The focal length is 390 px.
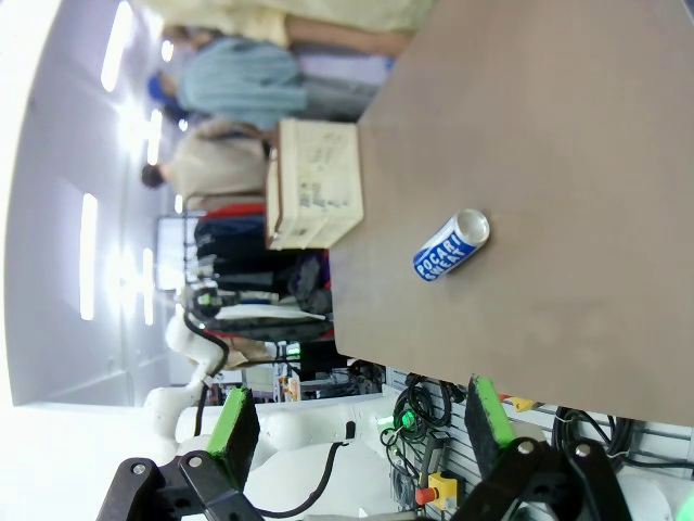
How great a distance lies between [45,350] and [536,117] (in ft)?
8.41

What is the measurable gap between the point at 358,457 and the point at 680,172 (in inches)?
50.33

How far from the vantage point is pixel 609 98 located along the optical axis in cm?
27.8

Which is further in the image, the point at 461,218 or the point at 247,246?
the point at 247,246

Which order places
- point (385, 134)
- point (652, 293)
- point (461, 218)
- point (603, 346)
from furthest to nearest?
point (385, 134) → point (461, 218) → point (603, 346) → point (652, 293)

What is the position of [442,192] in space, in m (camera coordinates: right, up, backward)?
(0.147, 0.113, -0.594)

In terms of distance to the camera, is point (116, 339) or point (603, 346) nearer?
point (603, 346)

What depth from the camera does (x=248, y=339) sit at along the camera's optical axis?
1950mm

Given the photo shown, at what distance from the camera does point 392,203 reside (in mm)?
788

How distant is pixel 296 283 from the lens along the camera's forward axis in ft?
7.05

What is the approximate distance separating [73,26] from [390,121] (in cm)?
306.4

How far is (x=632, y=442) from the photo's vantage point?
35.9 centimetres

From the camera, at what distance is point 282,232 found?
1.04 m

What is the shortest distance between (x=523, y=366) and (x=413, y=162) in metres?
0.41

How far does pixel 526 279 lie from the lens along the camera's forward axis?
0.42 meters

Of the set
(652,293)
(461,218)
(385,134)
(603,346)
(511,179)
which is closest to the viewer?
(652,293)

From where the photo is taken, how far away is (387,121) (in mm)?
792

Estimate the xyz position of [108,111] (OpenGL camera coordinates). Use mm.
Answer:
(-2365, 1519, -3189)

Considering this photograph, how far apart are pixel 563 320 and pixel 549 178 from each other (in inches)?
5.82

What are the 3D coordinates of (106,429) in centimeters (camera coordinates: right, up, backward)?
(-107.5, -72.8, -141.8)

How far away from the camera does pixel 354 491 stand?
3.878 feet

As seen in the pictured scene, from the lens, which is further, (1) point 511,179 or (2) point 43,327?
(2) point 43,327

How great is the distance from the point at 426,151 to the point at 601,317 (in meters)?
0.42
